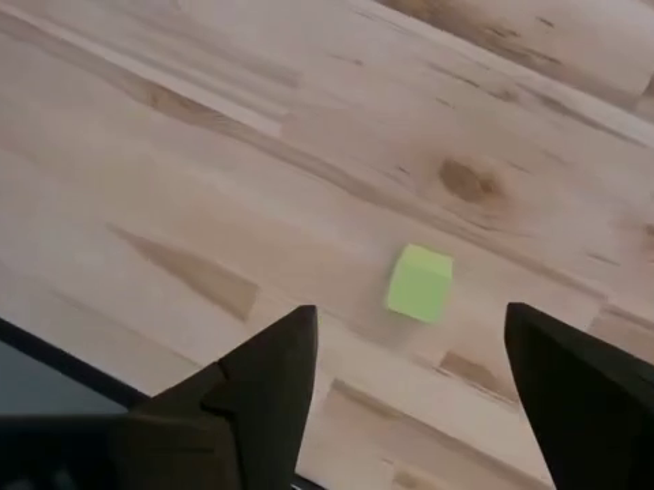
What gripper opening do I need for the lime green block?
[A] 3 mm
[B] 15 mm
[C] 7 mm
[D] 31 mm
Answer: D
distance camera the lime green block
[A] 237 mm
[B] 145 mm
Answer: A
